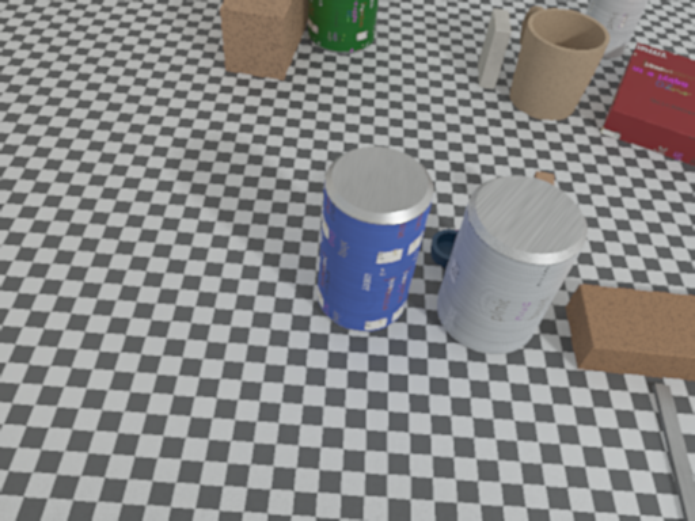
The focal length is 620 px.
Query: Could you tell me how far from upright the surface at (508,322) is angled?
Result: roughly 0°
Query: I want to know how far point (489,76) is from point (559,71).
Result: roughly 82 mm
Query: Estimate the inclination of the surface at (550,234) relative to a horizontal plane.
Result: roughly 0°
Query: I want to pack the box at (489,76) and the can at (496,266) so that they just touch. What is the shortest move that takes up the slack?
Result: roughly 252 mm
